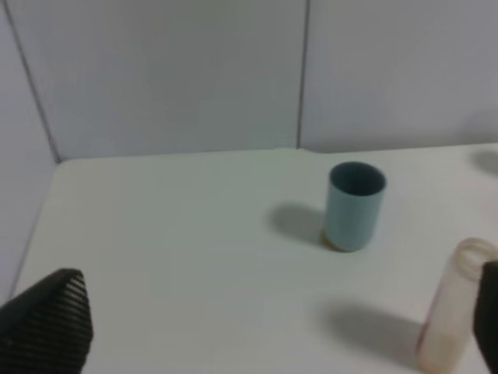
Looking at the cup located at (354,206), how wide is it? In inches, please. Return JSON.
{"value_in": 2.4}

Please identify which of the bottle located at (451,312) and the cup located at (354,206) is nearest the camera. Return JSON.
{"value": "bottle"}

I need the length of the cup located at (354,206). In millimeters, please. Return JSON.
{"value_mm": 111}

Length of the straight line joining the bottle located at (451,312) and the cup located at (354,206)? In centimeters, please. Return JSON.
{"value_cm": 15.8}

